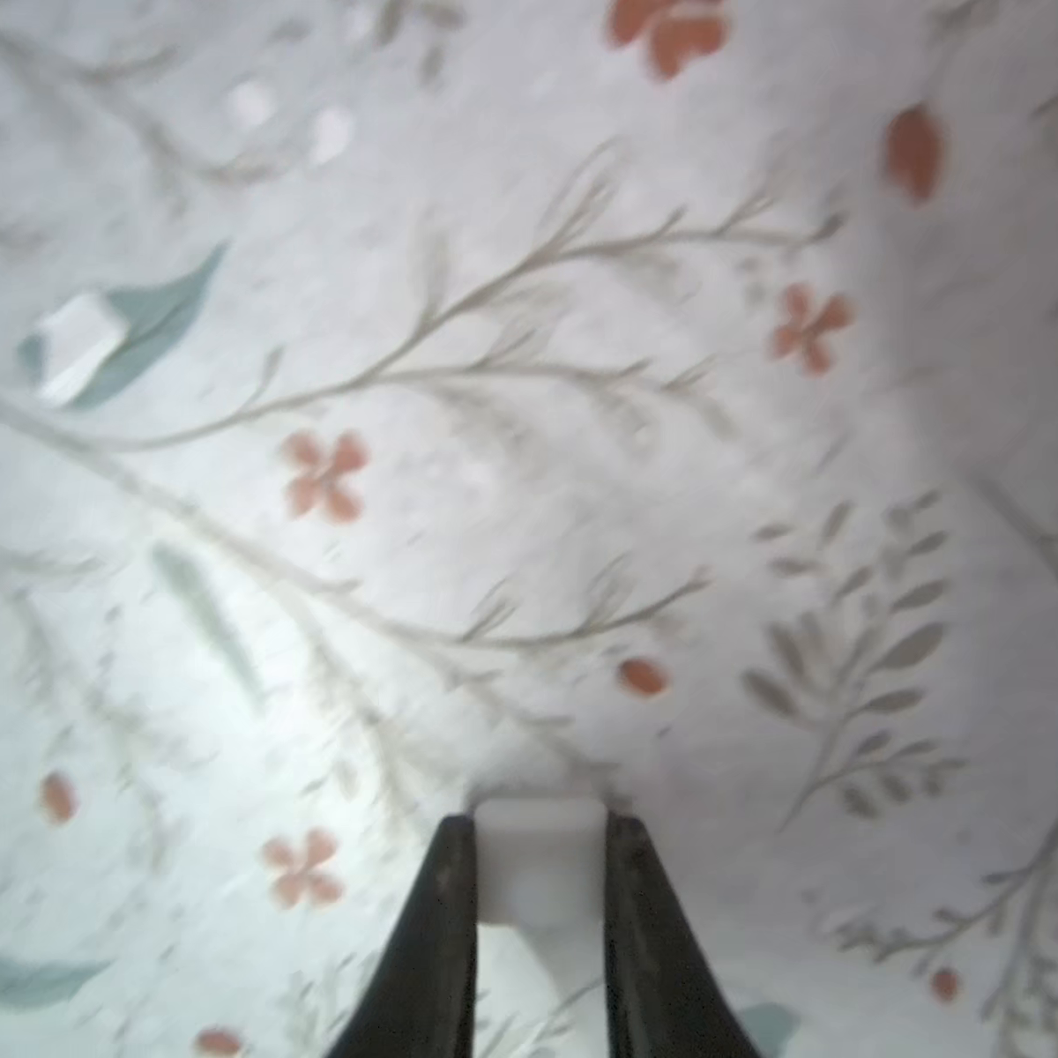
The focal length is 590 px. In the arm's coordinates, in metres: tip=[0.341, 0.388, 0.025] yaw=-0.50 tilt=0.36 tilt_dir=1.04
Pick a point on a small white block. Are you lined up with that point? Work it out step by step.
Small white block: at (535, 853)
Spot straight below the gripper: (544, 855)
Gap right in the image ≈ -0.002 m
Gap up in the image ≈ 0.001 m
Image right, in the arm's axes = (cos(yaw), sin(yaw)) = (cos(-0.50), sin(-0.50)) = (0.878, -0.479)
Image up, in the arm's axes = (-sin(yaw), cos(yaw)) = (0.479, 0.878)
Move = gap right × image right + gap up × image up = -0.002 × (0.878, -0.479) + 0.001 × (0.479, 0.878) = (-0.001, 0.002) m
New position = tip + move = (0.341, 0.388) + (-0.001, 0.002) = (0.340, 0.390) m
Distance to move = √((-0.001)² + 0.002²) = 0.002 m
Lined up (within 0.02 m)? 0.002 < 0.02, so yes
